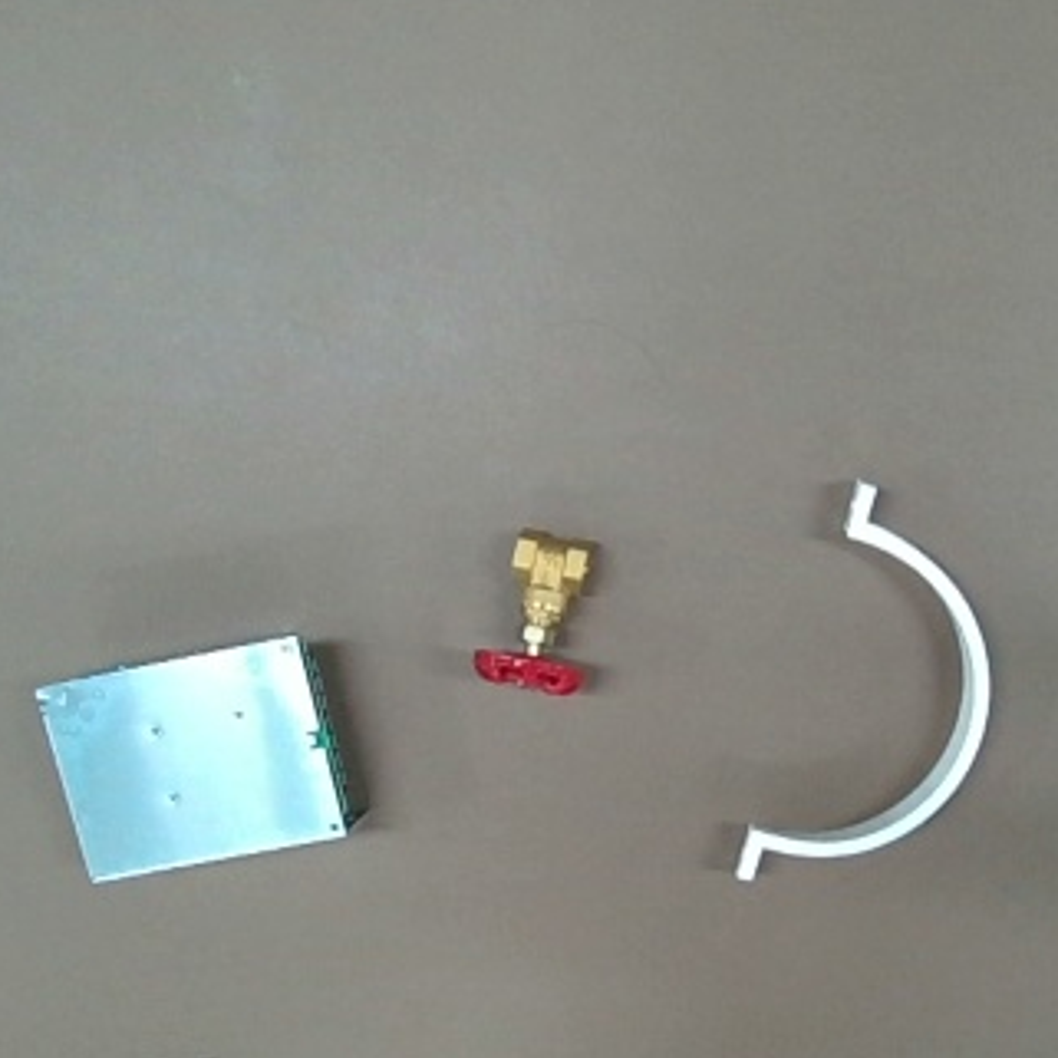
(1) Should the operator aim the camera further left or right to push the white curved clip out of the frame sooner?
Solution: left
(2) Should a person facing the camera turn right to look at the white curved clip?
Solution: no
